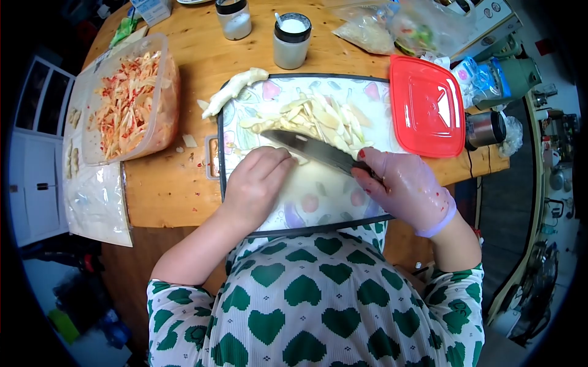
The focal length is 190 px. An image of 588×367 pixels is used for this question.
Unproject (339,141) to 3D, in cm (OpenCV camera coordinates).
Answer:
(6.6, -5.6, 30.8)

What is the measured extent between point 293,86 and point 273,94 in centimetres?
4.0

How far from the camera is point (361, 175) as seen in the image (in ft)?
0.752

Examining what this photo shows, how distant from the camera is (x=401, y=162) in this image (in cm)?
19.0

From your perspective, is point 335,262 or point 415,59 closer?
point 335,262

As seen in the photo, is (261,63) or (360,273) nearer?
(360,273)

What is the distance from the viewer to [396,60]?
309 millimetres

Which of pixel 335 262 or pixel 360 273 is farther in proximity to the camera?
pixel 335 262

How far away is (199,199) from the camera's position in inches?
12.32

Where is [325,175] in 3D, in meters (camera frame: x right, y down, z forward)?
(0.043, 0.001, 0.322)

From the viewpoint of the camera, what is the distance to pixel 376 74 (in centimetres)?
35.5

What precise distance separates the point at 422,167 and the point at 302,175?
0.627 ft

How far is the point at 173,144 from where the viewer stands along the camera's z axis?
30.3 cm

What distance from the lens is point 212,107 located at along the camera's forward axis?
278 millimetres

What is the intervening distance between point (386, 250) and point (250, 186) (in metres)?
1.287

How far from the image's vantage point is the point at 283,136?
29.2cm

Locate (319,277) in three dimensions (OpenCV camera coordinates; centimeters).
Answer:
(2.6, 13.7, 22.6)

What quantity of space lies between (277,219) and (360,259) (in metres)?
0.156

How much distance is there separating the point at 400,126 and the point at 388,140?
0.130 ft

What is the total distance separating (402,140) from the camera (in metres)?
0.333

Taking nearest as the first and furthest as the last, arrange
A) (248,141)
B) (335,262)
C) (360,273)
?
(360,273), (335,262), (248,141)

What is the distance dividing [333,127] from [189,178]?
27.5 cm

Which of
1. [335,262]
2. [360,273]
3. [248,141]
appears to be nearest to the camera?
[360,273]
